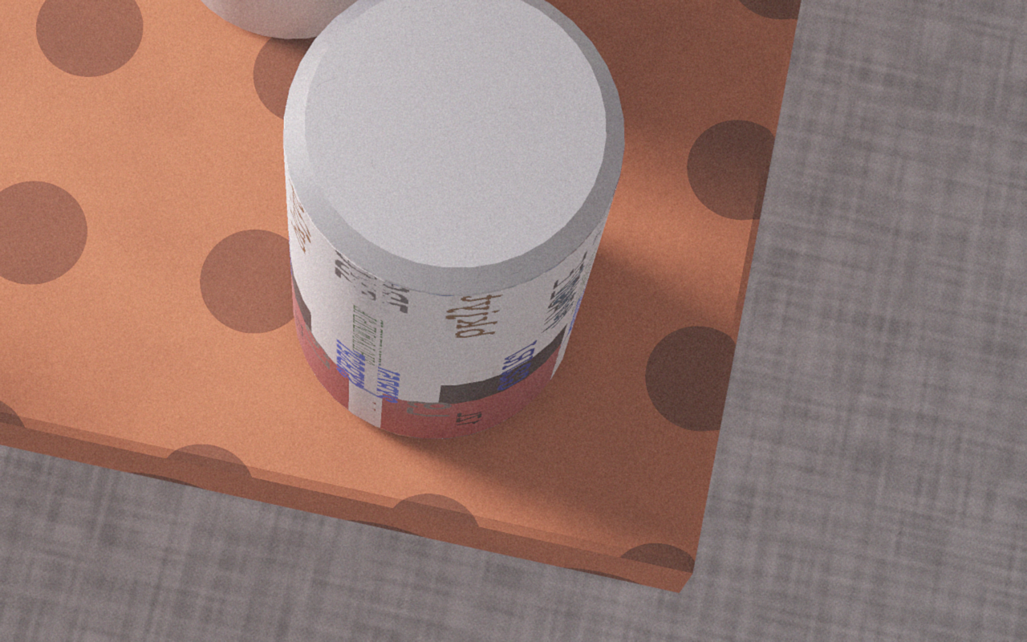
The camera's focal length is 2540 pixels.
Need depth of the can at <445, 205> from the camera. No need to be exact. 19 inches.
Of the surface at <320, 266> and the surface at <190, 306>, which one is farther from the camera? The surface at <190, 306>.
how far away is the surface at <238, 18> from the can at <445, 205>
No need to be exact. 6 inches.
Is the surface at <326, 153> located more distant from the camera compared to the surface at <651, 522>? No.
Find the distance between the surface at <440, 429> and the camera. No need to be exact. 23 inches.
